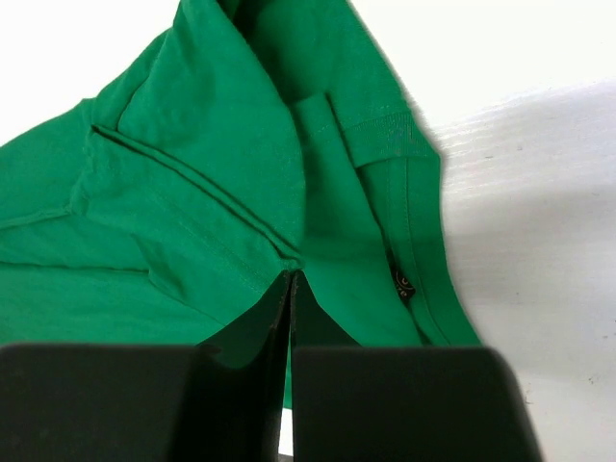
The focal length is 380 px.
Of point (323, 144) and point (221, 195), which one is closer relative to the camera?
point (323, 144)

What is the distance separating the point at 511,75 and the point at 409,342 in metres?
0.138

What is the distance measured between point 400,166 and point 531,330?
0.105 m

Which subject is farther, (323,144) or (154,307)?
(154,307)

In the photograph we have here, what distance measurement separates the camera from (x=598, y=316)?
16.8 centimetres

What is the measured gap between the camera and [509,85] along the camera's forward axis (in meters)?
0.143

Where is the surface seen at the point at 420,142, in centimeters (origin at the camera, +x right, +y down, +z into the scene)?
(4.9, -4.1, 16.3)

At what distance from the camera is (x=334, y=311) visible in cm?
21.5

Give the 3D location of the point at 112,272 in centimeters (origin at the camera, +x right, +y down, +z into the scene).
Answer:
(-15.8, 2.9, 30.1)

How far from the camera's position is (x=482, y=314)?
0.191m

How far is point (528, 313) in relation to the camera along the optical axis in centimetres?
18.1

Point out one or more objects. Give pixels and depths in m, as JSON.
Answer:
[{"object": "green t-shirt", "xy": [192, 173], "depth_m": 0.220}]

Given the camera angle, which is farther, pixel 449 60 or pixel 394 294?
pixel 394 294

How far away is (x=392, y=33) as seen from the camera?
151mm

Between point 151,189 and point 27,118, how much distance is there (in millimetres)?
120

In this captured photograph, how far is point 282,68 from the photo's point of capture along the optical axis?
174 millimetres

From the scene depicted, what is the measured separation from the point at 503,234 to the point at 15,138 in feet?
1.086

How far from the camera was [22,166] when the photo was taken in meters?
0.285
